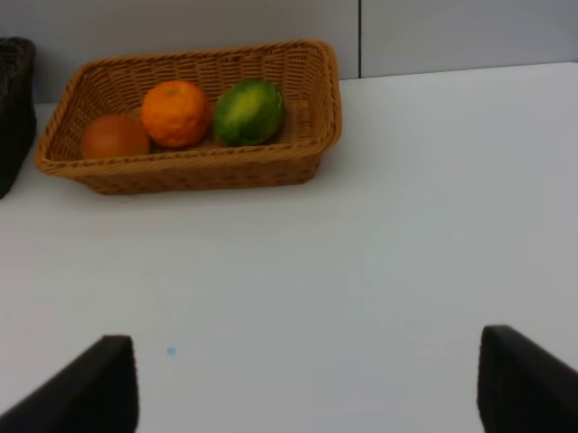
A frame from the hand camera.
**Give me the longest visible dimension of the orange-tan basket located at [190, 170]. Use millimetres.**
288

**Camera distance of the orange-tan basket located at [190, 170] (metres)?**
0.511

